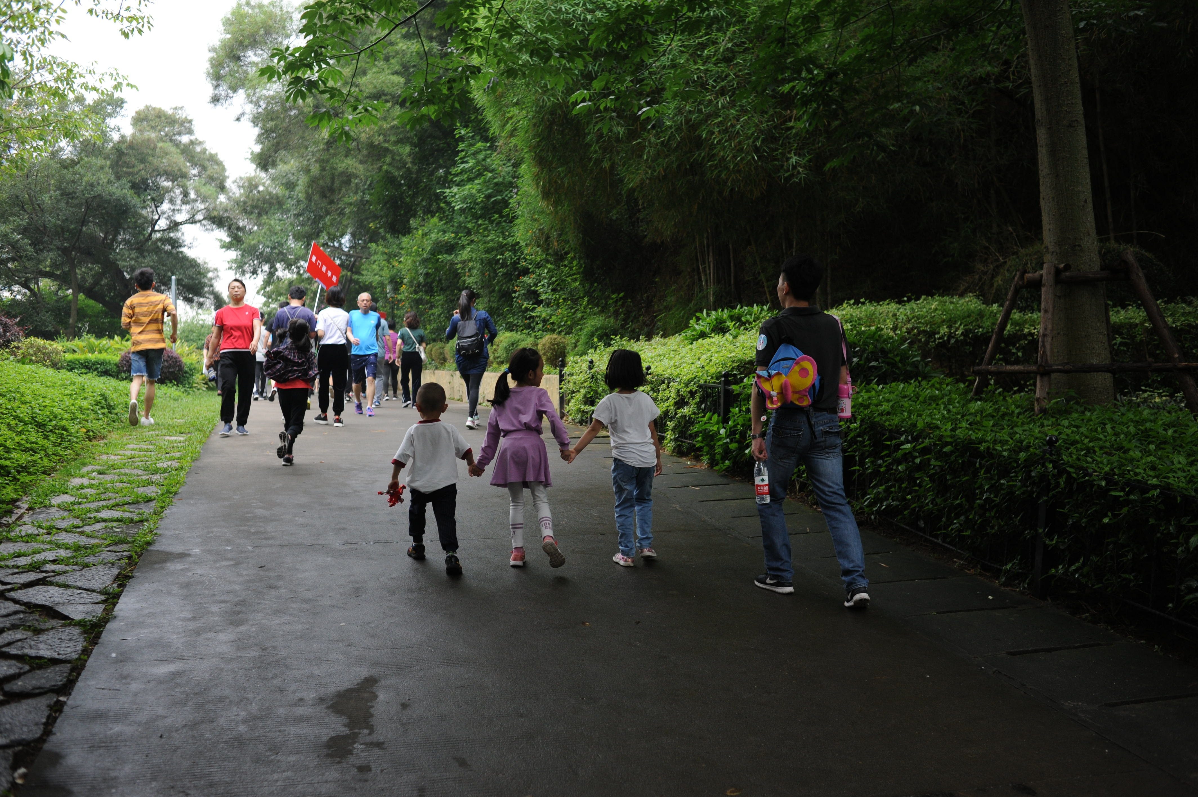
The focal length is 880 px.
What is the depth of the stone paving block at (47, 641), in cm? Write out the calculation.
Endpoints: (0, 648), (82, 648)
Physical span: about 32.4 cm
Span in pixels = 82 - 0 = 82 px
Depth = focal length * physical span / span in pixels = 880 * 32.4 / 82 = 347.7 cm
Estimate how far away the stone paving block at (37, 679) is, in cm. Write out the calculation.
Endpoints: (3, 689), (70, 671)
Physical span: about 24.5 cm
Span in pixels = sqrt((70 - 3)^2 + (689 - 671)^2) = 69 px
Depth = focal length * physical span / span in pixels = 880 * 24.5 / 69 = 312.5 cm
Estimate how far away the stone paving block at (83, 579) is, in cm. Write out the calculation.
Endpoints: (52, 582), (117, 565)
Physical span: about 33.2 cm
Span in pixels = sqrt((117 - 52)^2 + (582 - 565)^2) = 67 px
Depth = focal length * physical span / span in pixels = 880 * 33.2 / 67 = 436.1 cm
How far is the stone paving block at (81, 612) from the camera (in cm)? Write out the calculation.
Endpoints: (52, 608), (103, 608)
Physical span: about 22.5 cm
Span in pixels = 103 - 52 = 51 px
Depth = focal length * physical span / span in pixels = 880 * 22.5 / 51 = 388.2 cm
